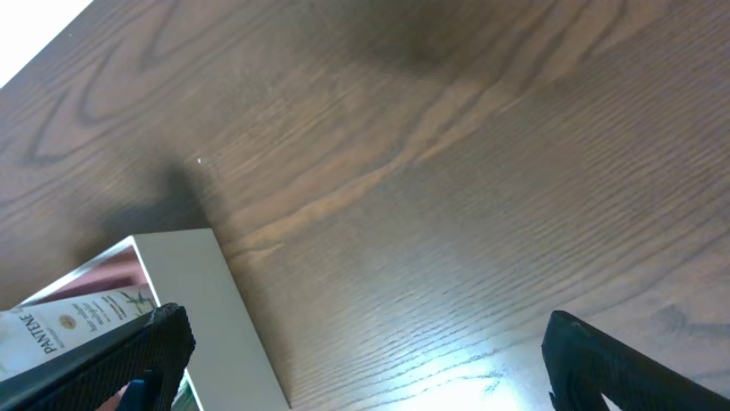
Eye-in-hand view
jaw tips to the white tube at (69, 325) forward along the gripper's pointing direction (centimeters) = 11
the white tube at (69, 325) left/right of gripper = left
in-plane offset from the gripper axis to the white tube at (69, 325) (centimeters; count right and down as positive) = -19, 10
